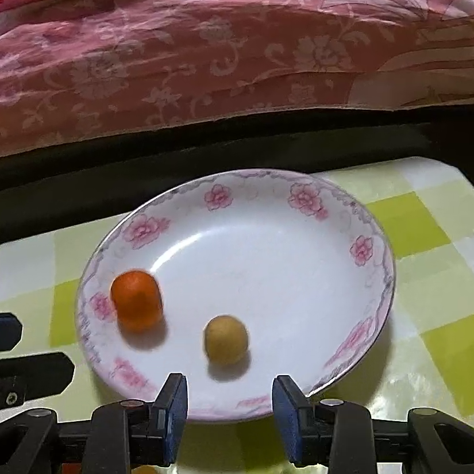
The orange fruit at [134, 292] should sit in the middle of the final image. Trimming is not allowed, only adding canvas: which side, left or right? Left.
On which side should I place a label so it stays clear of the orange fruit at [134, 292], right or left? Right.
